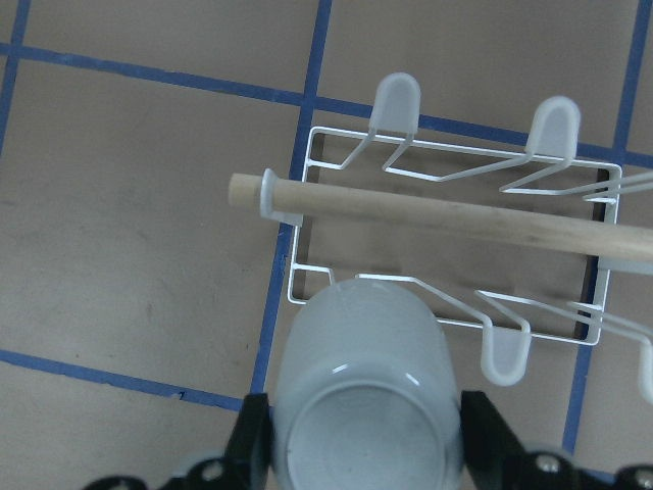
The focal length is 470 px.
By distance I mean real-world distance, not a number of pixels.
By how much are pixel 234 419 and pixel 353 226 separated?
17.5 cm

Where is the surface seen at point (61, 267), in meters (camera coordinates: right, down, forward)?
(-0.209, 0.018, 0.372)

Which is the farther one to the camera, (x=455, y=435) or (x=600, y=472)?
(x=600, y=472)

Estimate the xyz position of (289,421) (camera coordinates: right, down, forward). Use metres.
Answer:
(-0.012, 0.055, 0.149)

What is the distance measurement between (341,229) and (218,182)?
0.10 metres

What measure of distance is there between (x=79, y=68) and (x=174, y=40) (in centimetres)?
7.9

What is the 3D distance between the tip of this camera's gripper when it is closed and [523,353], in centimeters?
8.5

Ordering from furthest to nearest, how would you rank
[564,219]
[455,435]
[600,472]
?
[600,472] > [564,219] > [455,435]

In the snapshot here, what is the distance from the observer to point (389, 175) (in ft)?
1.19

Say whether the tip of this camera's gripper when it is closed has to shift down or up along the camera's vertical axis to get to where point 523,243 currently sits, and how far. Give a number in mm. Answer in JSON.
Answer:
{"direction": "up", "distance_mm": 58}

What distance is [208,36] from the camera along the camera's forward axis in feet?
1.20

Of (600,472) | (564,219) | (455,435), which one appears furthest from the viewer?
(600,472)

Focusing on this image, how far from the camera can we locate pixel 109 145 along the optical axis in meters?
0.37

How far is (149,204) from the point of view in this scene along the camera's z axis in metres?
0.37

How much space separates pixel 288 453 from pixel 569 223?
0.438ft

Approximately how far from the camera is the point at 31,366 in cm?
37.3

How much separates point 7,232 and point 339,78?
0.29 m

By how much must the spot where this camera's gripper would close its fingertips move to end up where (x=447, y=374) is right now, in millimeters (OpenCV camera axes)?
(29, -14, 2)

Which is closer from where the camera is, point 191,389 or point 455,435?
point 455,435

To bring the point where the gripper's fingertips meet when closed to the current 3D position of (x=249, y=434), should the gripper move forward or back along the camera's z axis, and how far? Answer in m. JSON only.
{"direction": "back", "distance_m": 0.032}

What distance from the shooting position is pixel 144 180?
36.9 cm

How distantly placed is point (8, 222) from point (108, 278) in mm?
92

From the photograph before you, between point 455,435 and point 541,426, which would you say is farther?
point 541,426

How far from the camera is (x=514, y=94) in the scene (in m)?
0.36

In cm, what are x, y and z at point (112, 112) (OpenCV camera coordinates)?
(-16.8, -10.3, 37.0)

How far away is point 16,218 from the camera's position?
1.224 feet

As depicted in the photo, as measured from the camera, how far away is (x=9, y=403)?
374mm
